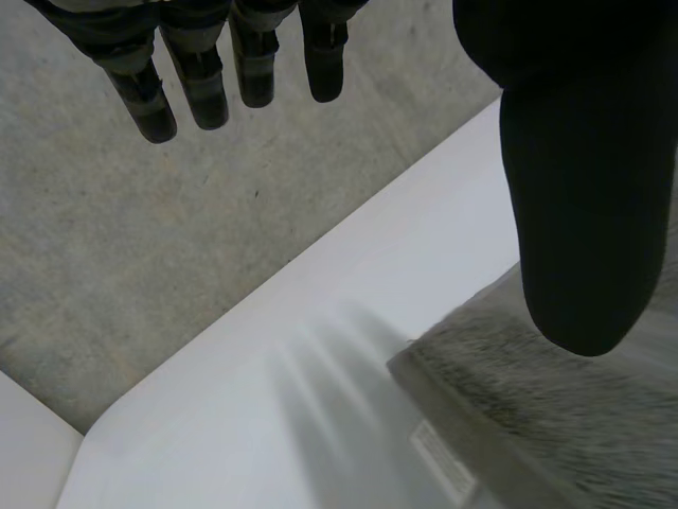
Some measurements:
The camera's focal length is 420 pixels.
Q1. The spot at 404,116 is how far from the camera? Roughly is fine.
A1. I'd estimate 59 centimeters.

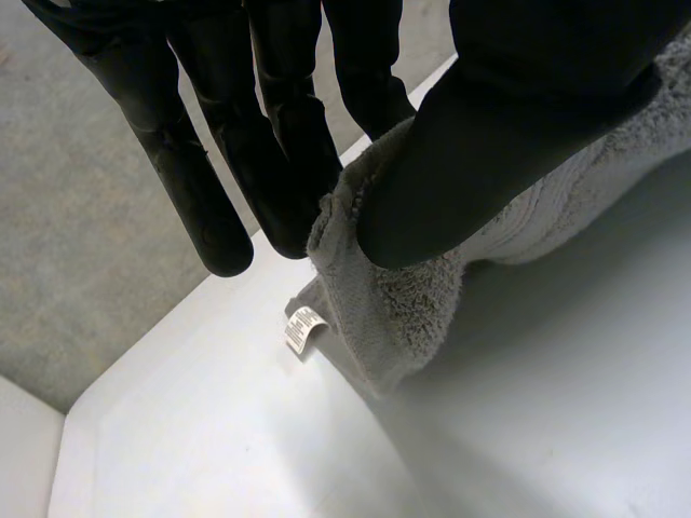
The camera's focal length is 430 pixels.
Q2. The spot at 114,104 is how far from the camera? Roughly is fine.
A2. I'd estimate 63 centimeters.

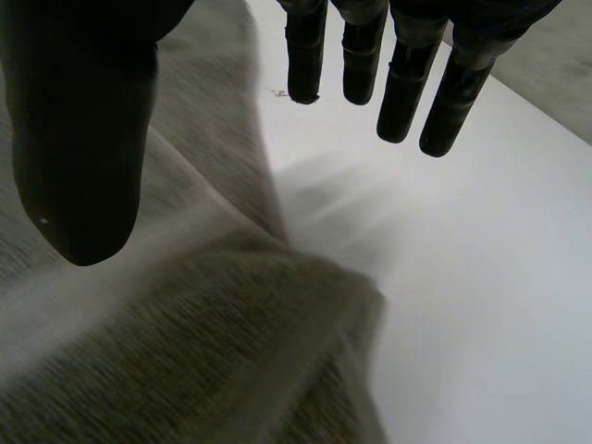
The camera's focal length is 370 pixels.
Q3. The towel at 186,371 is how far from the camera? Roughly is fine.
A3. I'd estimate 15 centimeters.

